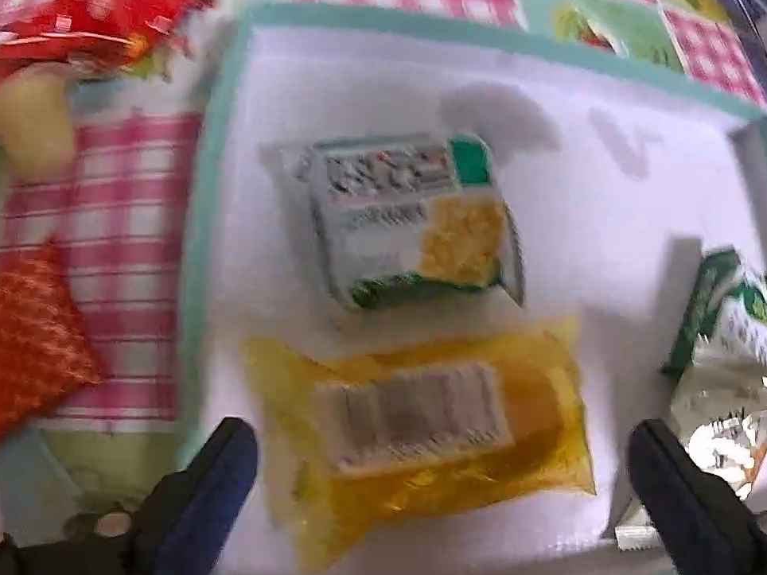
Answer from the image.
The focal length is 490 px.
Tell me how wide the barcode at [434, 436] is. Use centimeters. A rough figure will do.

3 centimeters

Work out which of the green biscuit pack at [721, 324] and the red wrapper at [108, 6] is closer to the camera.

the red wrapper

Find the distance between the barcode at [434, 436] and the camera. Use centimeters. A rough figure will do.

13 centimeters

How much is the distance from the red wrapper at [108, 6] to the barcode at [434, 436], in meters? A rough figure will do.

0.19 meters

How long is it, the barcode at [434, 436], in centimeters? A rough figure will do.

5 centimeters

